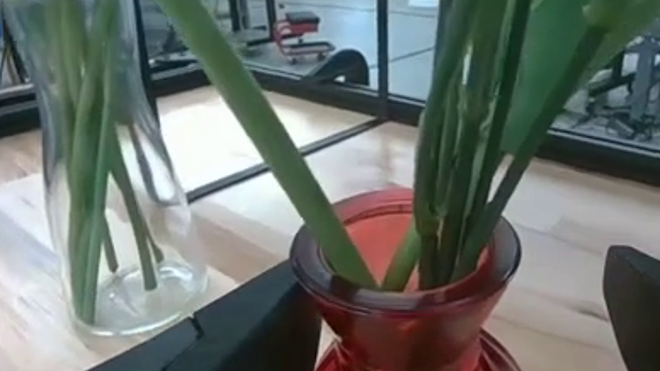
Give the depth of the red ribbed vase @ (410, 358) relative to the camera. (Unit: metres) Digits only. 0.093
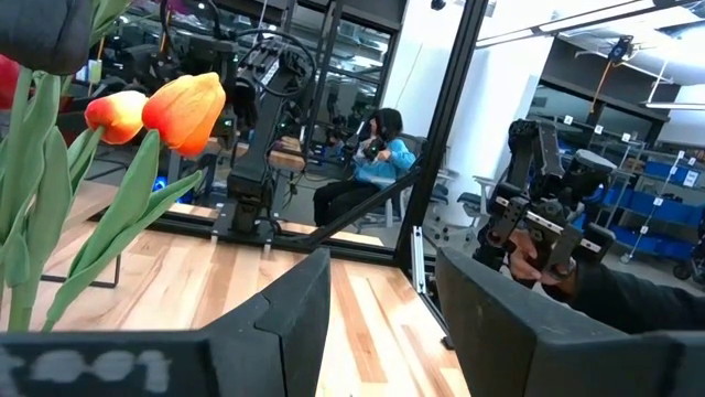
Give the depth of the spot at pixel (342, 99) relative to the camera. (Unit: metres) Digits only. 4.354
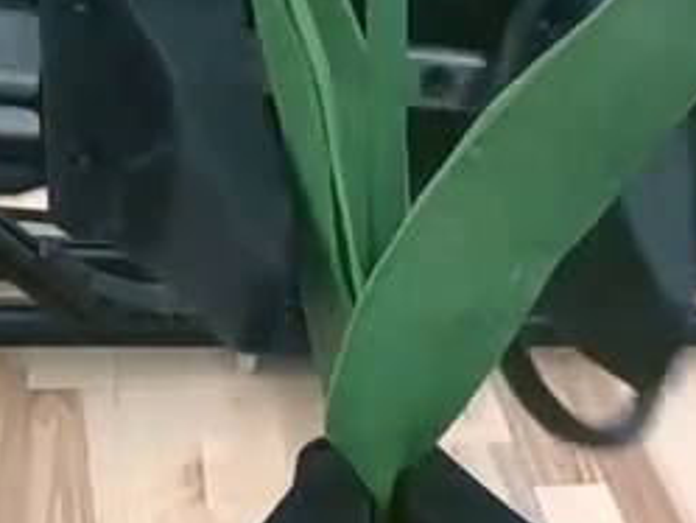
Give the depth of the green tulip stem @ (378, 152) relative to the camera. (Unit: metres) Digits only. 0.106
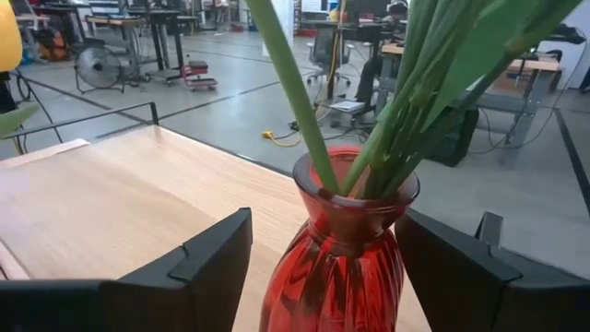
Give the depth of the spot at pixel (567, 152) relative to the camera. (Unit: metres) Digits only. 2.804
